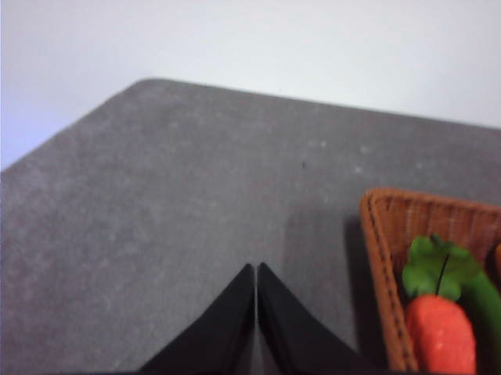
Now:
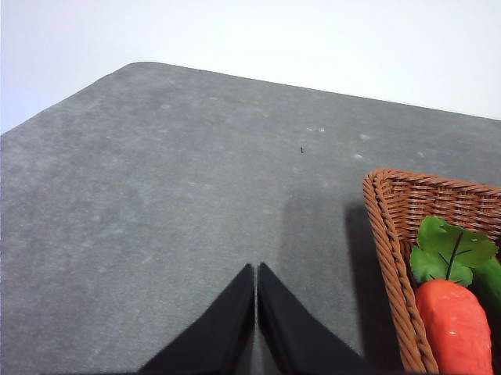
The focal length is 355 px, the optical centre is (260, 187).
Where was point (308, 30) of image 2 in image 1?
[309, 45]
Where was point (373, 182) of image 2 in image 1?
[369, 202]
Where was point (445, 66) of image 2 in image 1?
[443, 77]
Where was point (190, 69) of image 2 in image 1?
[196, 85]
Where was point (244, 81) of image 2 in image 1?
[248, 96]
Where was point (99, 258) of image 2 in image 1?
[116, 276]
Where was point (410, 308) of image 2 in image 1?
[399, 325]
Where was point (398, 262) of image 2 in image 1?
[389, 280]
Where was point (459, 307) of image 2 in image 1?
[446, 321]
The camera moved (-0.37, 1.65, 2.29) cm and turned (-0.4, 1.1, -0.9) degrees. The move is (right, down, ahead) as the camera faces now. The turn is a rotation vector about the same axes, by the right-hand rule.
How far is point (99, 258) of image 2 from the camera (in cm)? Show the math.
Match in image 1: (116, 276)
Lens distortion: small
Corrected for the turn = (116, 276) rotated by (0.4, -1.1, 0.9) degrees = (107, 272)
Parallax in y = 272 - 258 = 14 px
Pixels from centre = 272 - 187 = 85 px
Depth = (focal length * move down - pixels from centre * move ahead) / parallax = (355 * 1.65 - 85 * 2.29) / 14 = (585.75 - 194.65) / 14 = 391.1 / 14 = 27.9 cm
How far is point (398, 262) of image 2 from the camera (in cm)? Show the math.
Match in image 1: (389, 280)
Lens distortion: small
Corrected for the turn = (389, 280) rotated by (0.4, -1.1, 0.9) degrees = (380, 279)
Parallax in x = 380 - 398 = -18 px
Pixels from centre = 380 - 260 = 120 px
Depth = (focal length * move right - pixels from centre * move ahead) / parallax = (355 * (-0.37) - 120 * 2.29) / (-18) = (-131.35 - 274.8) / (-18) = -406.15 / (-18) = 22.6 cm
